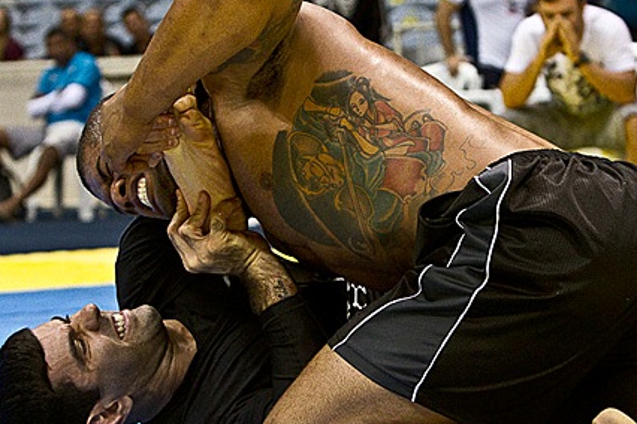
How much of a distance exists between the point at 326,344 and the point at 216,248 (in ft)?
1.16

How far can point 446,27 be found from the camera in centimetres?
1032

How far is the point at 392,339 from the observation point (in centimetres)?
259

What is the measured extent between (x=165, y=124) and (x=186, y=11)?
33 centimetres

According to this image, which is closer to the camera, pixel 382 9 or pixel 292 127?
pixel 292 127

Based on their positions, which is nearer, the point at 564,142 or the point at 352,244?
the point at 352,244

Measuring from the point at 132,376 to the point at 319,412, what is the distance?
0.50 meters

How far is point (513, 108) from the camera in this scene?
25.7 ft

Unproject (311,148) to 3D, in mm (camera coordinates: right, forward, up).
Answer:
(-12, 2881, 115)

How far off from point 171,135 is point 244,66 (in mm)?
207

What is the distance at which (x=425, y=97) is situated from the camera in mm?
2862

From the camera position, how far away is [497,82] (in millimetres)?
10236

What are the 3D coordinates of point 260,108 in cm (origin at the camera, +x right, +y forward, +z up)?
(-10, 289, 19)

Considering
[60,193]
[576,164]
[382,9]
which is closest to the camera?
[576,164]

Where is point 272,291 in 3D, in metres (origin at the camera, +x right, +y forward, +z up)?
(-0.09, 2.98, -0.15)

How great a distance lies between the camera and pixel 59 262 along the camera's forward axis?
815cm

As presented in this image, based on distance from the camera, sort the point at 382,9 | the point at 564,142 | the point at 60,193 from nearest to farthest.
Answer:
1. the point at 564,142
2. the point at 382,9
3. the point at 60,193

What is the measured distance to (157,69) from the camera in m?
2.67

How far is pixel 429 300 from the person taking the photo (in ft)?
8.56

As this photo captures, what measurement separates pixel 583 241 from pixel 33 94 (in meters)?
11.2

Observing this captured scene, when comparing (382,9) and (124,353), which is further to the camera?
(382,9)

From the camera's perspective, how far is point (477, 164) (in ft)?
9.17

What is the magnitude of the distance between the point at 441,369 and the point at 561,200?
0.34m
